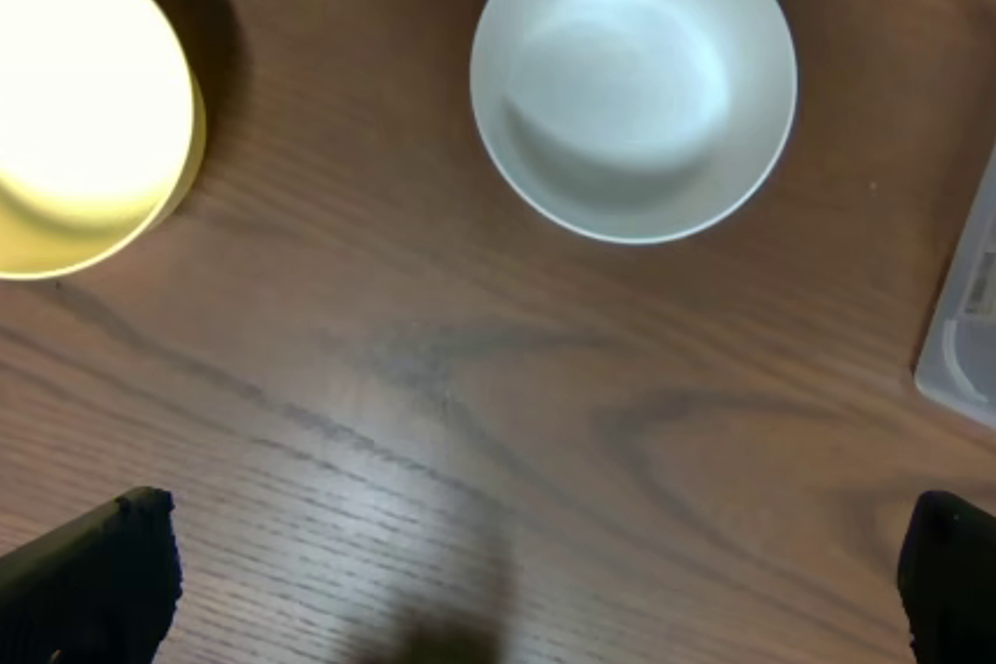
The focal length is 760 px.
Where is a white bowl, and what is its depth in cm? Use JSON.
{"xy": [634, 87], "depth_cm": 31.9}
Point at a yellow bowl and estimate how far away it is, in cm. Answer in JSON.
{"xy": [22, 101], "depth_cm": 30.3}
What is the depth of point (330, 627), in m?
0.32
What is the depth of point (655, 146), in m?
0.32
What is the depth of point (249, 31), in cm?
31.2
